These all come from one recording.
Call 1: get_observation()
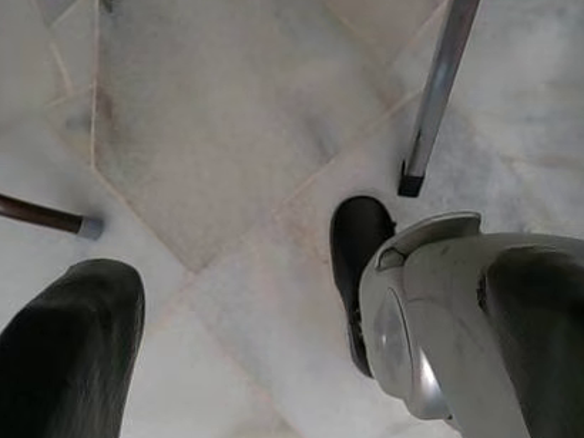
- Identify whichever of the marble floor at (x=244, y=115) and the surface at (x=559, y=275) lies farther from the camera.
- The marble floor at (x=244, y=115) lies farther out.
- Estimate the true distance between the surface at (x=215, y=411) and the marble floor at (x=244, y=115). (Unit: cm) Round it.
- 32 cm or so.
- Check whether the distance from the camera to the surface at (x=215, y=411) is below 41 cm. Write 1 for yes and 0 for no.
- 0
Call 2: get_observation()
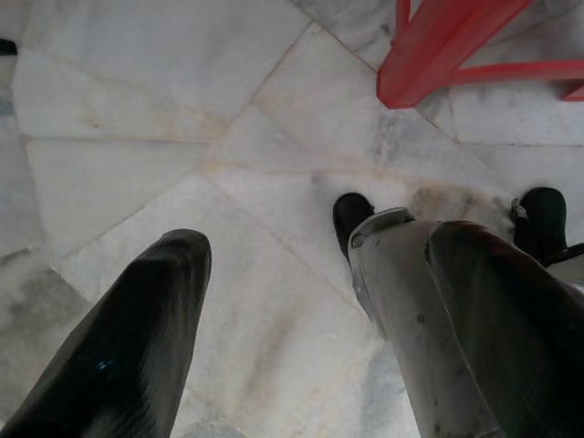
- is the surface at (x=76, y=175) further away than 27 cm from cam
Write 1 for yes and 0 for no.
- 1
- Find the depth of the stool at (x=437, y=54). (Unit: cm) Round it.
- It's about 42 cm away.
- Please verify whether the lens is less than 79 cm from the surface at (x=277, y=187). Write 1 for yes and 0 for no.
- 1
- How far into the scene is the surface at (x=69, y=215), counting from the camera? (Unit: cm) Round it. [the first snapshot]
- Close to 59 cm.
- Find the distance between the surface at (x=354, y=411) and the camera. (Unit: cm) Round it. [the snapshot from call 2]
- Roughly 65 cm.
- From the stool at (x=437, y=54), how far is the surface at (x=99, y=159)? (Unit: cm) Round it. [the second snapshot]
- I'd say 56 cm.
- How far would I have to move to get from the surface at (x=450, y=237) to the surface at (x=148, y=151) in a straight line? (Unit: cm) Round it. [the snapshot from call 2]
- Straight line: 64 cm.
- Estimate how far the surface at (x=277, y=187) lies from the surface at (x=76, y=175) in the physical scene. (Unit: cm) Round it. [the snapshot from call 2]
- approx 36 cm
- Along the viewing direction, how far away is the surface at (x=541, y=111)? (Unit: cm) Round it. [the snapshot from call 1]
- Close to 60 cm.
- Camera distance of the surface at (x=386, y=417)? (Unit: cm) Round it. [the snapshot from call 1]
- About 61 cm from the camera.
